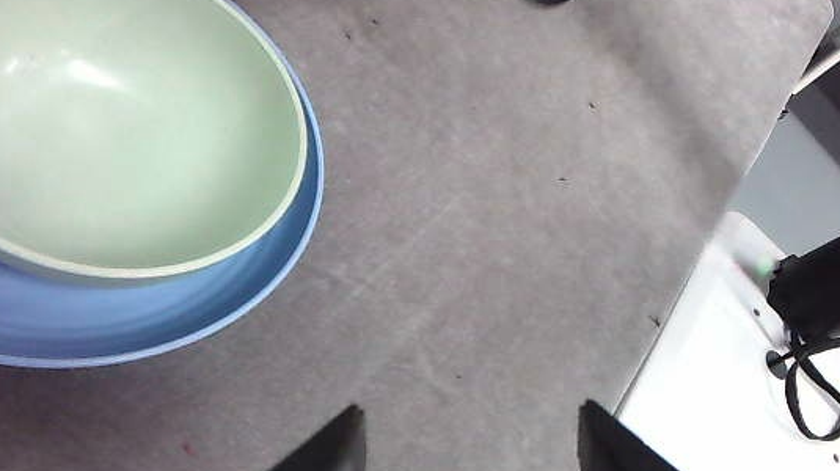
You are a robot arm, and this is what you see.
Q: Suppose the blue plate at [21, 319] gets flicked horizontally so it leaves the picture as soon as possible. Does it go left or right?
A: Left
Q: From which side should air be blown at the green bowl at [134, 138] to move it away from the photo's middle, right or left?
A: Right
